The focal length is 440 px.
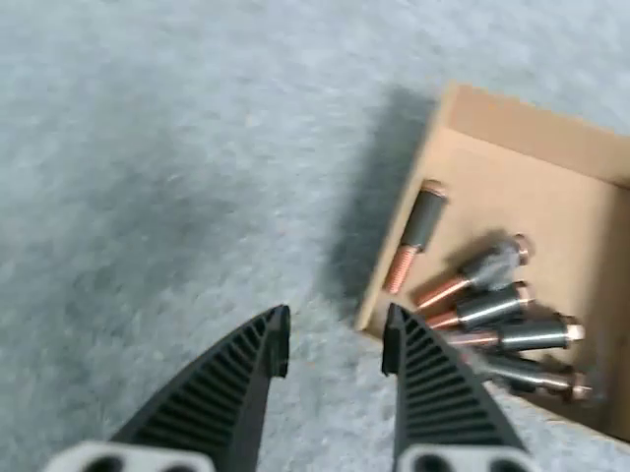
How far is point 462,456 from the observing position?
2.80 inches

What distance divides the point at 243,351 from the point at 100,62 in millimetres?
297

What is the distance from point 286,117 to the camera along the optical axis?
0.997 feet

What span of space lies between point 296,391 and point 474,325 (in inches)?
4.28

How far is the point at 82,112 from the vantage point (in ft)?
1.019

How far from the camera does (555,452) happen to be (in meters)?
0.245

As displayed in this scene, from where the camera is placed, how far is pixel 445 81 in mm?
309

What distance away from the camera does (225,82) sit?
312mm

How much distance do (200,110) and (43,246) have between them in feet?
0.441

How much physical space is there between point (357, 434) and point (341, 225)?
123 mm

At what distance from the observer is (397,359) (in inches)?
4.32

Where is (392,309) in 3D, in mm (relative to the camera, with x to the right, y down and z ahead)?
(18, 21, 125)

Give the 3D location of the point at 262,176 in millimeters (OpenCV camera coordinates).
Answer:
(-43, -40, 293)

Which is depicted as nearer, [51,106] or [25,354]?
[25,354]

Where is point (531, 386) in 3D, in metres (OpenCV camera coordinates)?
(0.108, 0.080, 0.236)

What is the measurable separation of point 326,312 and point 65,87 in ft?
0.803

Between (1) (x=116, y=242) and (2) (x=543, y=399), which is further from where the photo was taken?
(1) (x=116, y=242)

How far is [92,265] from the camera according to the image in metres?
0.281

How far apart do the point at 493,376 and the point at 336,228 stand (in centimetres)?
12.3

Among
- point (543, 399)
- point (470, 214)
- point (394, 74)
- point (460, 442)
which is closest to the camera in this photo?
point (460, 442)

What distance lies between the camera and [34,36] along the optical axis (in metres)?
0.328

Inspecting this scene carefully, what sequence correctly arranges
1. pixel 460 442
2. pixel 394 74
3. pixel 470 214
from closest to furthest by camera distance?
pixel 460 442
pixel 470 214
pixel 394 74

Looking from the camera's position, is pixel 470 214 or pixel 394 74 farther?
pixel 394 74
